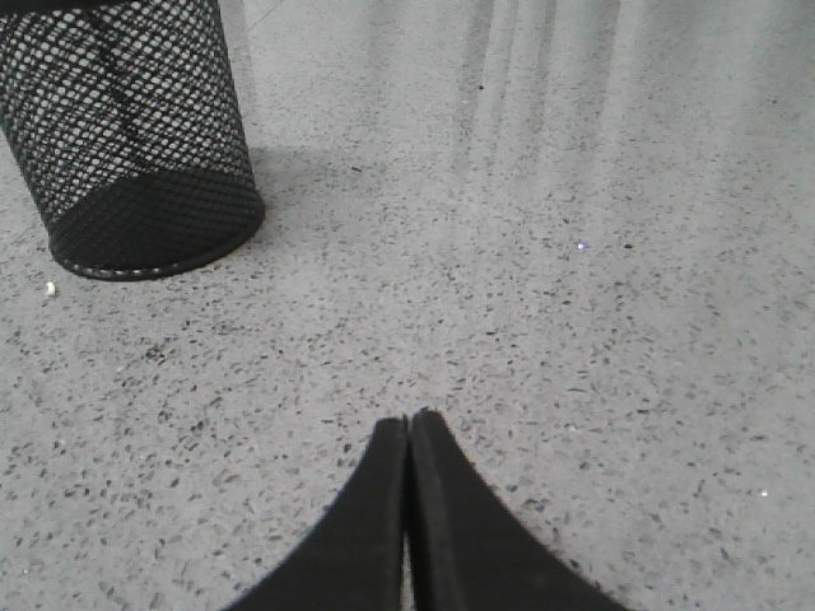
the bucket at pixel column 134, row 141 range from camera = 0.208 m.
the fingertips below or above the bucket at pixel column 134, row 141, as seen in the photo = Below.
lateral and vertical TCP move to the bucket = 0.091 m left / 0.044 m up.
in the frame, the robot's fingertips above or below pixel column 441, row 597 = Above.
